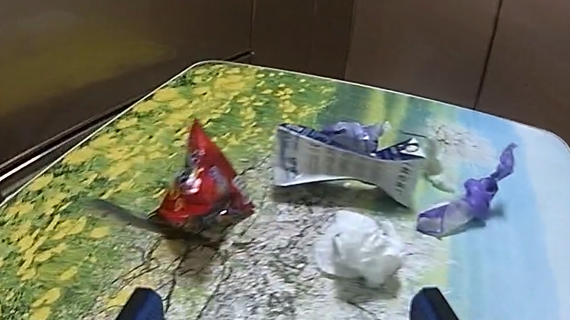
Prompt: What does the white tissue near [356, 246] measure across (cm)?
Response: 4.5 centimeters

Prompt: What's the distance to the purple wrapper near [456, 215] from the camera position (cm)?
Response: 34.1 centimeters

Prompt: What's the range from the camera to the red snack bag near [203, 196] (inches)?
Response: 10.7 inches

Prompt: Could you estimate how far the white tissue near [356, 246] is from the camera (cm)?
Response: 27.8 centimeters

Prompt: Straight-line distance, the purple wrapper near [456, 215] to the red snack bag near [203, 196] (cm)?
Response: 21.2 centimeters

